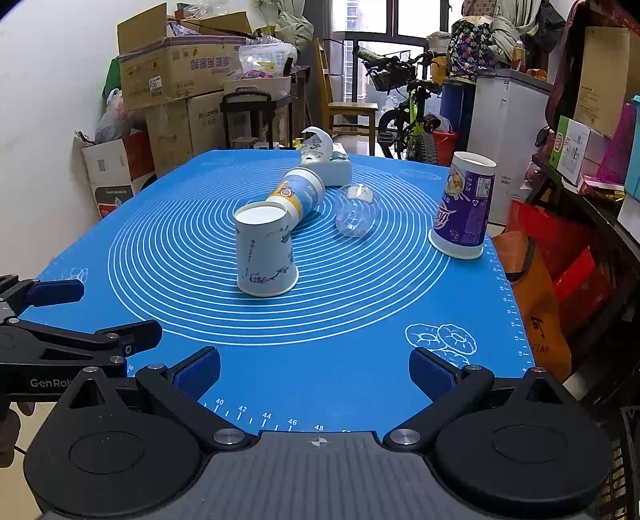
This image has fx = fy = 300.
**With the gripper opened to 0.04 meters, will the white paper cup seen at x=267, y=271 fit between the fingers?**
no

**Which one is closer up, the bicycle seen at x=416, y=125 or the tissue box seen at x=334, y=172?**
tissue box

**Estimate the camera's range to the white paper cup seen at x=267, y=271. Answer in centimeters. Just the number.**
28.7

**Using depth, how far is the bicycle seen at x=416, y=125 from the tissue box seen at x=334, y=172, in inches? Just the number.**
30.2

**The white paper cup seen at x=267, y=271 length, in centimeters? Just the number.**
9.5

